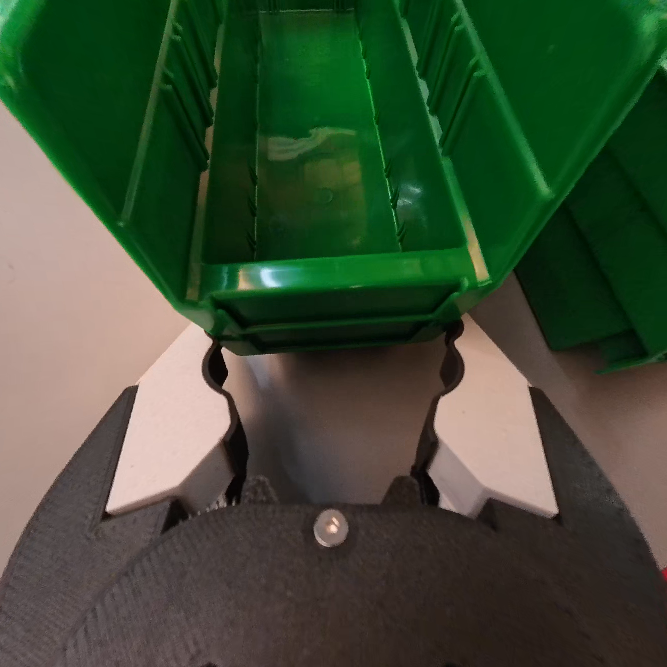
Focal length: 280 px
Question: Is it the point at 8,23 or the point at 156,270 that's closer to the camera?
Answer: the point at 8,23

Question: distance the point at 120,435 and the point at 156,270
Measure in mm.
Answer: ~42 mm

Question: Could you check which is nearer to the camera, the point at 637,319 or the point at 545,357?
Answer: the point at 637,319

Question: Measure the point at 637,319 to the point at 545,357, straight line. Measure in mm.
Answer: ~55 mm

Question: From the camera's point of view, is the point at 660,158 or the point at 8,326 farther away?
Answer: the point at 8,326

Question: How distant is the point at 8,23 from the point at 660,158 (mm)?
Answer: ~171 mm

